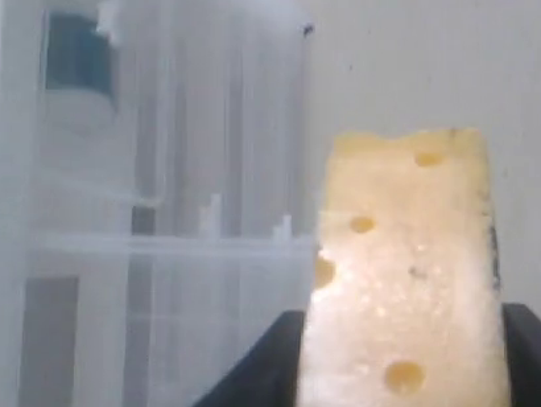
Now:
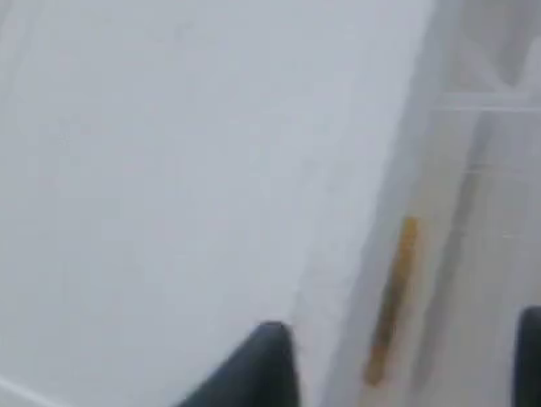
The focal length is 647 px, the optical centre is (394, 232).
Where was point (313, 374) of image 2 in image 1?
out of view
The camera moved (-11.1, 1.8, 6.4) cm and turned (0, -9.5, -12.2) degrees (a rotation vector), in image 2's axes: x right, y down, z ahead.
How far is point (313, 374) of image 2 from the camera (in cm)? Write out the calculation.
Match in image 1: out of view, so can't triangulate
Estimated depth ≈ 19.3 cm
